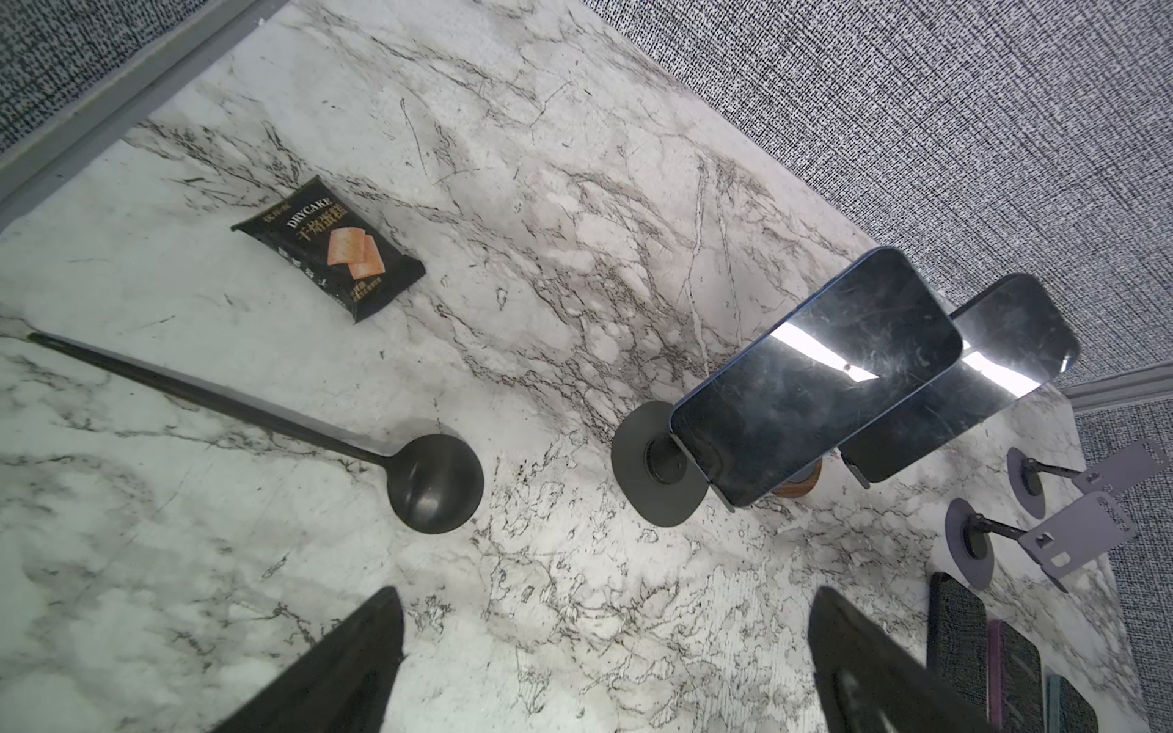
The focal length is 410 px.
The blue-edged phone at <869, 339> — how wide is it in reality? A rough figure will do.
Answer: 7 centimetres.
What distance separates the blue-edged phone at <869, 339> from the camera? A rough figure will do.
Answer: 21 centimetres.
